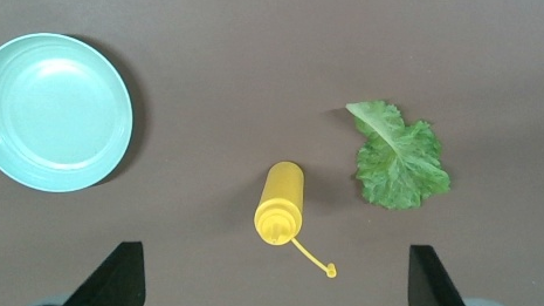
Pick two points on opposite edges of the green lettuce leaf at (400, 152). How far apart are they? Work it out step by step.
Physical size ≈ 10.7 cm
Opposite edges: (357, 158), (440, 148)
Size in the image = √((440 - 357)² + (158 - 148)²) = 84 px
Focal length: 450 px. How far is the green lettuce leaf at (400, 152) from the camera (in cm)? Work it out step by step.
Distance = focal length × physical size / size in the image = 450 × 10.7 / 84 = 57.3 cm
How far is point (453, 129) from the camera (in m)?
0.581
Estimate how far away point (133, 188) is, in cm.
59.3
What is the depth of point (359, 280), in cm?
61.2
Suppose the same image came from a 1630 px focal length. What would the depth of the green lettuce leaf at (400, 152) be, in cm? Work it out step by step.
Distance = focal length × physical size / size in the image = 1630 × 10.7 / 84 = 207.6 cm
